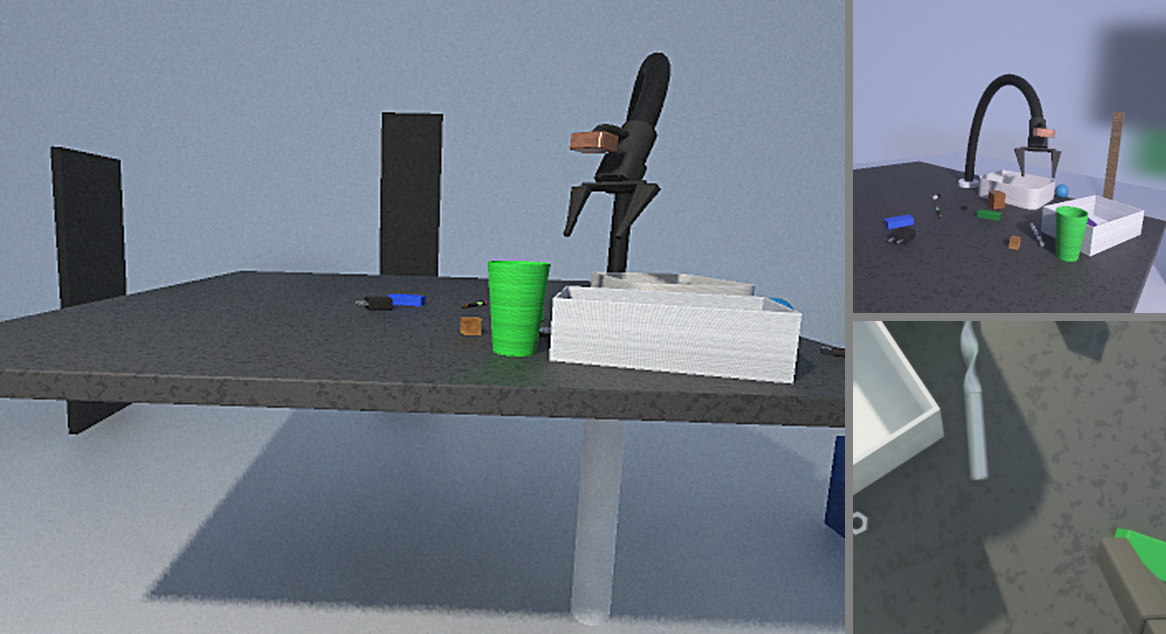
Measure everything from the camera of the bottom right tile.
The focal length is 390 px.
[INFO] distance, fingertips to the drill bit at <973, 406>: 6 in
